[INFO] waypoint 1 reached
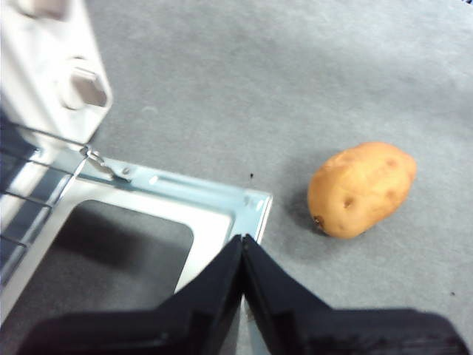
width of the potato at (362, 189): 6.0 centimeters.
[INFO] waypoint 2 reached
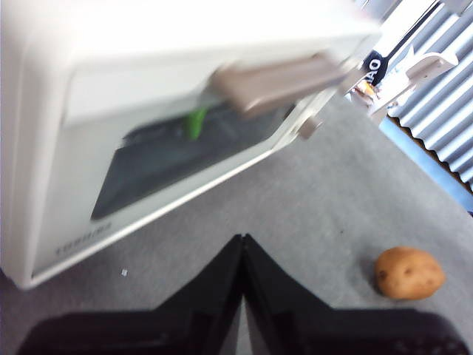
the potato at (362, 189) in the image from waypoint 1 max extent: 9.2 centimeters.
